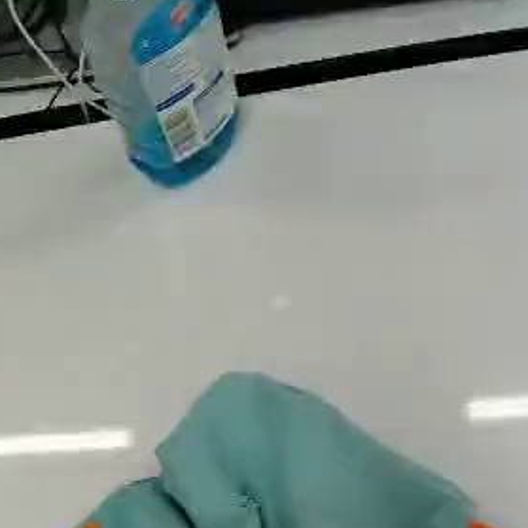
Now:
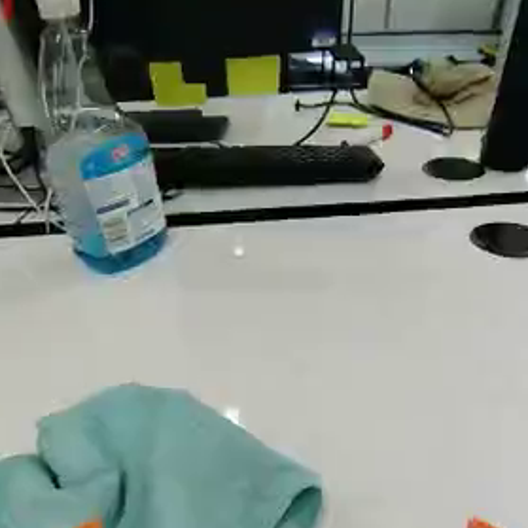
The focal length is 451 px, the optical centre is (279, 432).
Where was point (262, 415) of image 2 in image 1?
[393, 401]
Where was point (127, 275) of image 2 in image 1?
[199, 185]
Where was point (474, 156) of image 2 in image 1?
out of view
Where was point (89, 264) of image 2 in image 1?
[151, 175]
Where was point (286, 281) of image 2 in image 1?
[406, 186]
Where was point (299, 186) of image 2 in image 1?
[407, 5]
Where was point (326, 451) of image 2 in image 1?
[481, 461]
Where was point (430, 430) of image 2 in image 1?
out of view
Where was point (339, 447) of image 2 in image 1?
[497, 455]
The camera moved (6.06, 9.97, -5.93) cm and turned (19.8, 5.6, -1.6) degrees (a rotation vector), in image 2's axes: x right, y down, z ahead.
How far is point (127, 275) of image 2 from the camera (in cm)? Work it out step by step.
In image 1: (199, 185)
Lens distortion: small
With the camera's turn undone = (199, 185) rotated by (-19.8, -5.6, 1.6) degrees = (168, 356)
Disparity in y = 356 − 275 = 81 px
Pixels from centre = 356 − 432 = -76 px
Depth = (focal length × move down − pixels from centre × move ahead) / disparity = (451 × 9.97 − (-76) × (-5.93)) / 81 = (4496.47 − 450.68) / 81 = 4045.79 / 81 = 49.9 cm
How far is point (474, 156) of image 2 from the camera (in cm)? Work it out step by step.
In image 1: out of view, so can't triangulate
Estimated depth ≈ 71.3 cm
